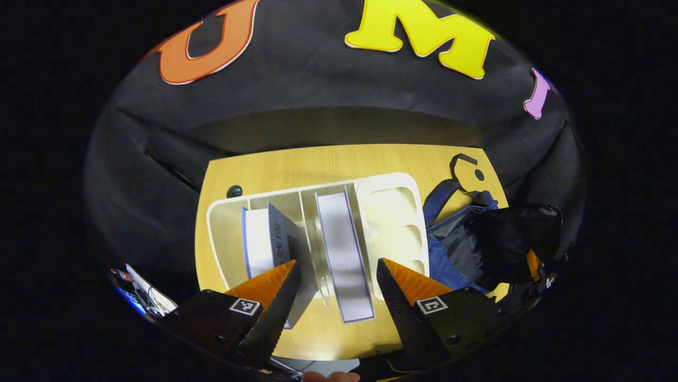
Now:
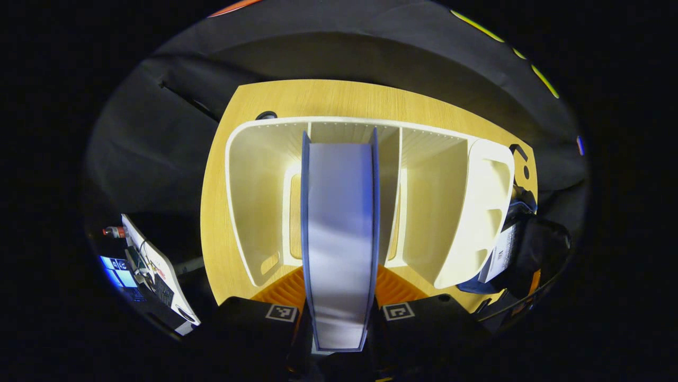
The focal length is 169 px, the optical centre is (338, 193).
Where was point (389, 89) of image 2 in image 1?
[324, 148]
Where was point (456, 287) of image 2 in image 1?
hidden
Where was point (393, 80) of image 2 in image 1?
[324, 139]
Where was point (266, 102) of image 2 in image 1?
[233, 176]
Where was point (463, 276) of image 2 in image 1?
hidden
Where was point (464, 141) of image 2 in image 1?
[352, 185]
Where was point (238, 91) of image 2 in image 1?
[210, 167]
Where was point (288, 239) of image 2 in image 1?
hidden
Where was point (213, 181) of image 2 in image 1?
[203, 242]
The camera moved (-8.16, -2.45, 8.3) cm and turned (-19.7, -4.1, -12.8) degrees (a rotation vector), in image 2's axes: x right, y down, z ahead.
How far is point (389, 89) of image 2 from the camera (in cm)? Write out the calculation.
Match in image 1: (324, 148)
Lens distortion: too large to triangulate
Depth by eye ≈ 32.3 cm
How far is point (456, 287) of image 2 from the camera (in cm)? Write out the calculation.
Match in image 1: hidden, so can't triangulate
Depth by eye ≈ 30.2 cm
